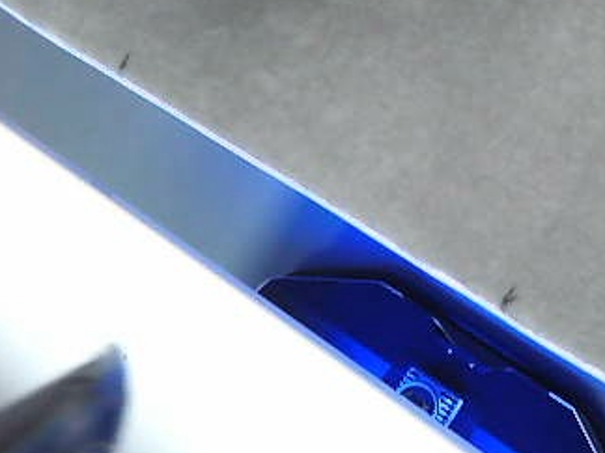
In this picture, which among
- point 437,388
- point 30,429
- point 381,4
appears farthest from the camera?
point 437,388

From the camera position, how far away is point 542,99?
1.119 ft

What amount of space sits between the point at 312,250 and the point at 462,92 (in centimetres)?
84.5

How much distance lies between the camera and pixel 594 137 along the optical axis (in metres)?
0.330

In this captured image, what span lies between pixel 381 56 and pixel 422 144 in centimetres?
4.6

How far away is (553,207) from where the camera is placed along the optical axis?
33.2cm

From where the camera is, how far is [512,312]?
33.2 centimetres

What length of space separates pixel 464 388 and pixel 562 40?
2.169 ft

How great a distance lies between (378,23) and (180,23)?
0.330ft

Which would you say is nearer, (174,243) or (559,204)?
(559,204)

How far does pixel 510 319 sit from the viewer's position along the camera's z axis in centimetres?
33.3

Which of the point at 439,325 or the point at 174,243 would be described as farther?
the point at 439,325

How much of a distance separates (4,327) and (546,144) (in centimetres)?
26.8

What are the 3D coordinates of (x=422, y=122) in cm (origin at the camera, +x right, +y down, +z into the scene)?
(5.2, -4.5, 36.0)

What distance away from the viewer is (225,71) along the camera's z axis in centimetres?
40.1

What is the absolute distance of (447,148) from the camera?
0.354 m

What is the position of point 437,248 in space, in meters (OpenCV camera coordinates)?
(0.056, 0.009, 0.348)

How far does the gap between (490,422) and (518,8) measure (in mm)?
659

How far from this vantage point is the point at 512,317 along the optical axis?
33.2 centimetres

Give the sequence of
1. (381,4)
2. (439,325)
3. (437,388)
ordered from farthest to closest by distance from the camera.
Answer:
(439,325), (437,388), (381,4)

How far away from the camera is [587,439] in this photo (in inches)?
35.92

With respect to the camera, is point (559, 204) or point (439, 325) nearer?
point (559, 204)

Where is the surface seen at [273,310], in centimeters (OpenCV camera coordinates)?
(-1.3, 3.7, 37.7)
